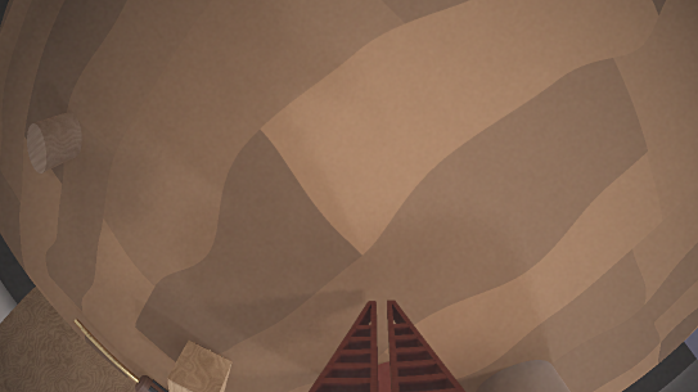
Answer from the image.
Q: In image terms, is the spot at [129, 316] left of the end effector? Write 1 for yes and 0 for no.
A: 1
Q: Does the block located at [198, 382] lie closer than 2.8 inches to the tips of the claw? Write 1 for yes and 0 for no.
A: 0
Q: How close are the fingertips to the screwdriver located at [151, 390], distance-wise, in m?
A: It's 0.244 metres.
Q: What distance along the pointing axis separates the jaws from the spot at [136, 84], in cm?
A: The spot at [136, 84] is 1.1 centimetres ahead.
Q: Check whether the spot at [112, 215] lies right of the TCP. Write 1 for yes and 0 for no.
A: 0
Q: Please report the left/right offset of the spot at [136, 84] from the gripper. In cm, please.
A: Should be 10.6 centimetres to the left.
